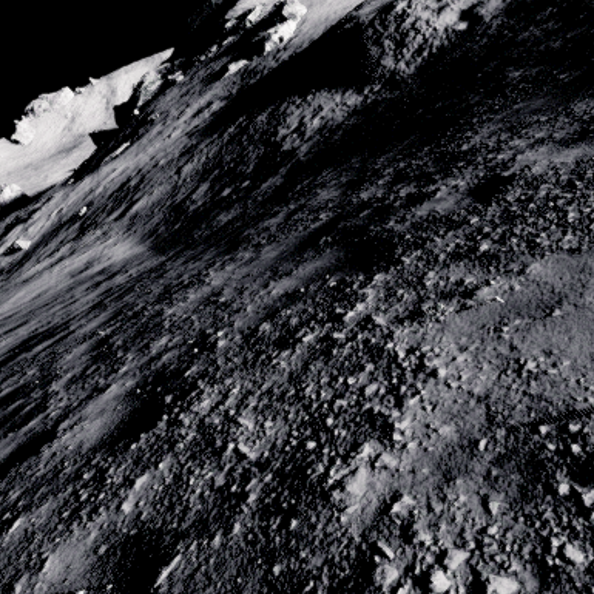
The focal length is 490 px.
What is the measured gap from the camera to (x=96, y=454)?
263 cm

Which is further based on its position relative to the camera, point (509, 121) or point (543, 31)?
point (543, 31)

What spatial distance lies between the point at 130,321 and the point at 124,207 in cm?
1960

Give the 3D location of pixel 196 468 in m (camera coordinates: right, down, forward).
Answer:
(-0.45, 0.76, 2.08)

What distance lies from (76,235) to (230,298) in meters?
22.3

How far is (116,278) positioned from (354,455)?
11.2m

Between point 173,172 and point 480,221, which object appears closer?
point 480,221

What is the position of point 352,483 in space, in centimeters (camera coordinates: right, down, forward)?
(19, 64, 162)

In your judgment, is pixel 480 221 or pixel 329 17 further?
pixel 329 17

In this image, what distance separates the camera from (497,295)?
250 cm

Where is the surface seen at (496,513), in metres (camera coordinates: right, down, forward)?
(0.54, 0.59, 1.31)

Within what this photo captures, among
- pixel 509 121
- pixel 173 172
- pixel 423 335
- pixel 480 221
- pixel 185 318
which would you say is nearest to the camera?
pixel 423 335

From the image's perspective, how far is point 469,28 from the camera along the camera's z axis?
18990 millimetres

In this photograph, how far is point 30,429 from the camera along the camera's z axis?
3.57 meters

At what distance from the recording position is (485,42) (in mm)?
15416

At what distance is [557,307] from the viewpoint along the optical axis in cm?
219

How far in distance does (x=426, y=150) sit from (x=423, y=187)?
8.36 ft

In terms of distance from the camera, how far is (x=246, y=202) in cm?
1347

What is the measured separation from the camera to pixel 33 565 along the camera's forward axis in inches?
72.9

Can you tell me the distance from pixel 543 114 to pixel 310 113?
14.5 m

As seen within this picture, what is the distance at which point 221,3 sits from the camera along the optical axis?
228 ft

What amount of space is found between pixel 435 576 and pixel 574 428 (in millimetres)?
651

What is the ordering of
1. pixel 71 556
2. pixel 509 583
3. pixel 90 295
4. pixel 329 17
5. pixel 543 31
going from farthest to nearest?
pixel 329 17, pixel 543 31, pixel 90 295, pixel 71 556, pixel 509 583
